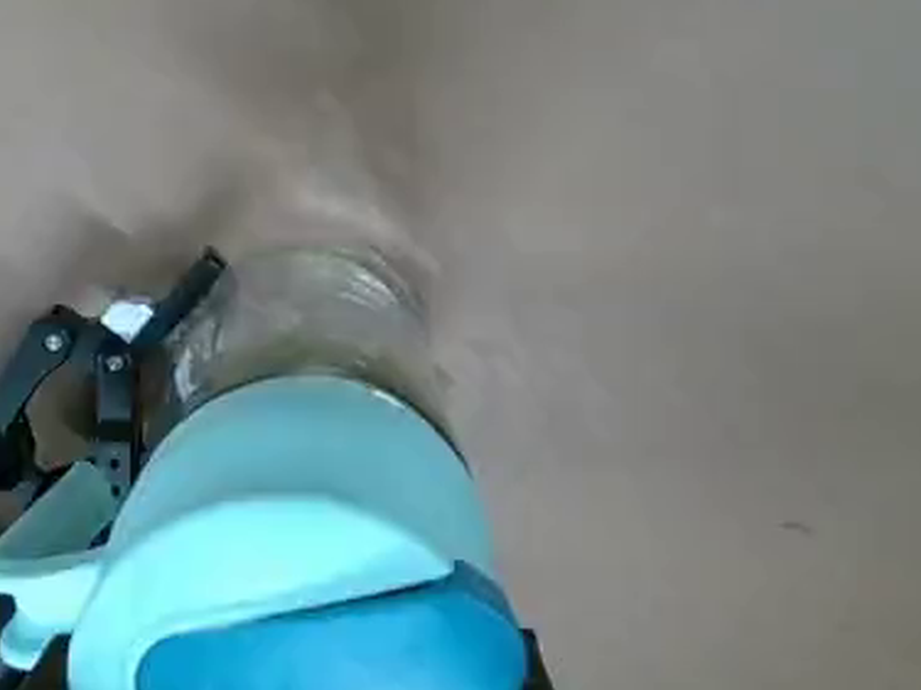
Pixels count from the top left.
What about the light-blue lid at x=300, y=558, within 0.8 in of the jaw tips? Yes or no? no
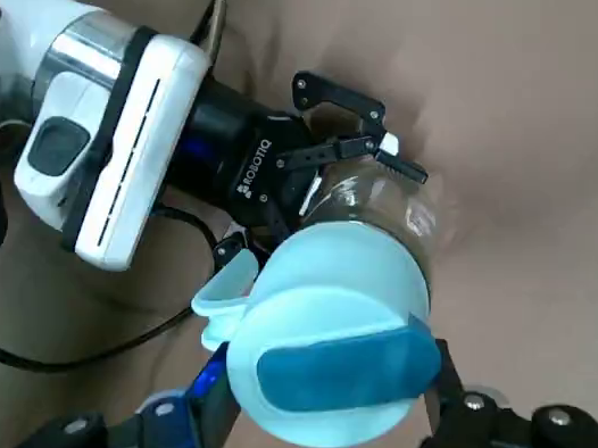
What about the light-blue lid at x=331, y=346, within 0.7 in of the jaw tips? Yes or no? no
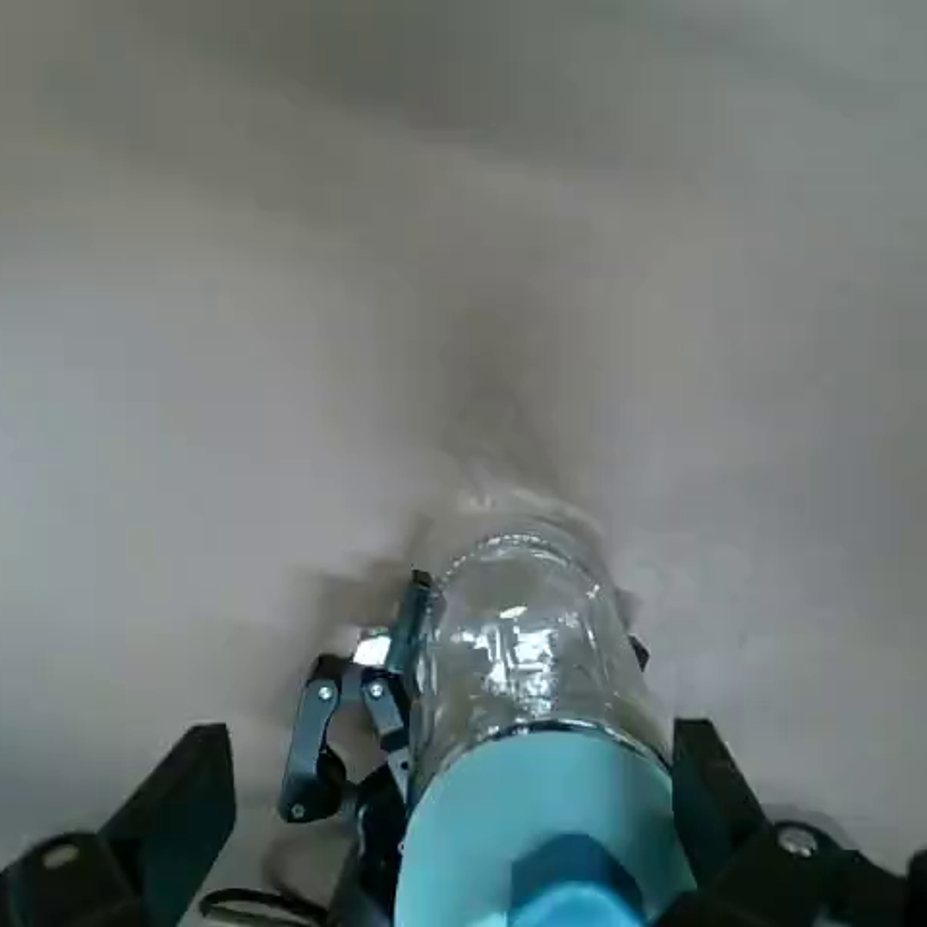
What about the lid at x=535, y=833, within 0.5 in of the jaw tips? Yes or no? no
